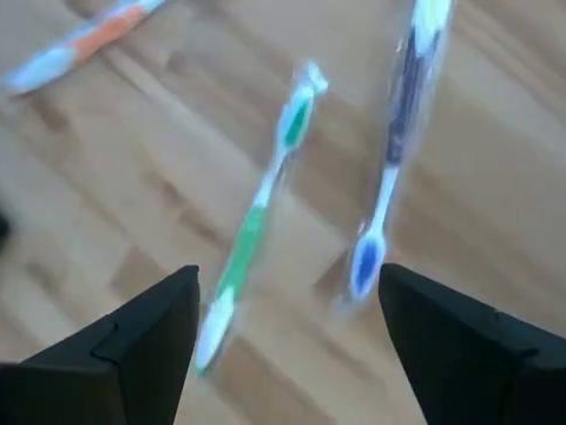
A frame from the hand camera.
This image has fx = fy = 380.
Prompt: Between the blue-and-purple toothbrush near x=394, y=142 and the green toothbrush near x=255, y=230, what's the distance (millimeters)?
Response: The distance is about 85 millimeters.

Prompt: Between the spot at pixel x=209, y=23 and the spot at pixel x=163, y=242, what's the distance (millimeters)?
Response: The distance is about 129 millimeters.

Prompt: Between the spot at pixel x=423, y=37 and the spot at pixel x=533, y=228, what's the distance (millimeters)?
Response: The distance is about 98 millimeters.

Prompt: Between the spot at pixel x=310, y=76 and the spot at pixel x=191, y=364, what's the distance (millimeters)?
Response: The distance is about 187 millimeters.

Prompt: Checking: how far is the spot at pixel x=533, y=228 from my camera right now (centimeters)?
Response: Close to 17.6 centimeters.

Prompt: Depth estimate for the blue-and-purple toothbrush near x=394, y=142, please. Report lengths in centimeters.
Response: It's 18.5 centimeters away.

